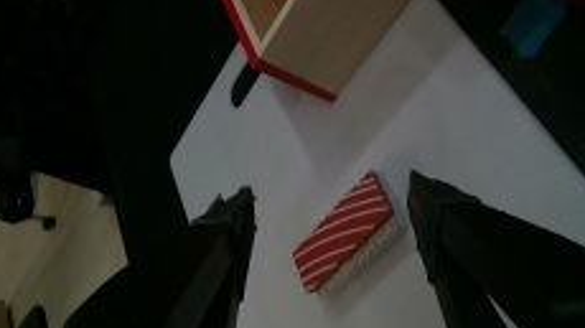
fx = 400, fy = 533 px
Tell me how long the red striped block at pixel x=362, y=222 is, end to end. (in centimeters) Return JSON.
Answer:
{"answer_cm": 7.4}
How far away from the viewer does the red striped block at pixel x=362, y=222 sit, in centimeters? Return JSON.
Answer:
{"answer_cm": 25.4}
